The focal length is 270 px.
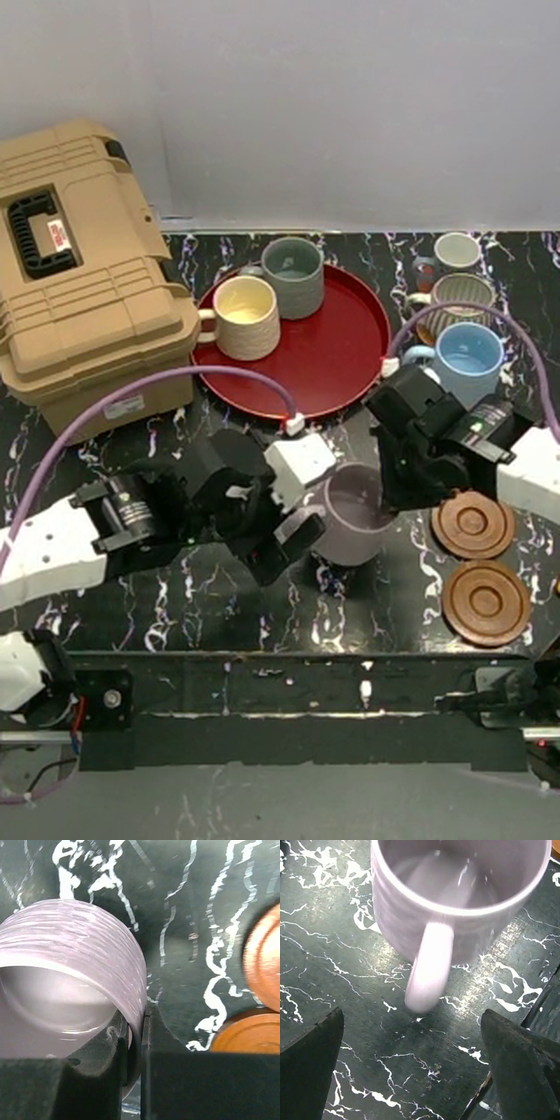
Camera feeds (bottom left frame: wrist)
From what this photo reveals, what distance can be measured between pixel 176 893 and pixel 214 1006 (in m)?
0.110

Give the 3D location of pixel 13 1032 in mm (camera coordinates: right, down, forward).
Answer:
(-73, 30, 161)

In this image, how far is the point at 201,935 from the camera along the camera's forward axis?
0.229 metres

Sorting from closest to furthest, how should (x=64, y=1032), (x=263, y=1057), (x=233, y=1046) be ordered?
(x=263, y=1057) < (x=64, y=1032) < (x=233, y=1046)

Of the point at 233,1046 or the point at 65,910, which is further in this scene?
the point at 233,1046

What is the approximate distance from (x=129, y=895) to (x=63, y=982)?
99mm

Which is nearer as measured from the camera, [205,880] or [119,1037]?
[119,1037]

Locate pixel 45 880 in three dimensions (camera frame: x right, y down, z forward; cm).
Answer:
(-7.9, -8.3, 23.2)

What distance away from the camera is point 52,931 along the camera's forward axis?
117mm

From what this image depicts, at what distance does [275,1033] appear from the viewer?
24.8 cm

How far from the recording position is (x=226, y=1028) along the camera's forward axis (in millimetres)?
253

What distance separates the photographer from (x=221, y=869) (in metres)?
0.204

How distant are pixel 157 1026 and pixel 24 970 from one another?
0.093 meters

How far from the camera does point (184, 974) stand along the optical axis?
0.248 m

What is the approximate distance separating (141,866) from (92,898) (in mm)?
50

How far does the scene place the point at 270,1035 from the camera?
0.820ft

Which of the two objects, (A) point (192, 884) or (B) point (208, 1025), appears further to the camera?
(B) point (208, 1025)

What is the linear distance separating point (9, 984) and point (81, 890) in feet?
0.349

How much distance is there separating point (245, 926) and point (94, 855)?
13.3cm

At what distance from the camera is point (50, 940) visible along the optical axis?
110mm

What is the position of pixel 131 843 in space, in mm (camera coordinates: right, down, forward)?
(-6, -104, 207)

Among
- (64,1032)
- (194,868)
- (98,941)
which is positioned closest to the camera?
(98,941)

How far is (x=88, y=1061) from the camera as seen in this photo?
0.245 ft
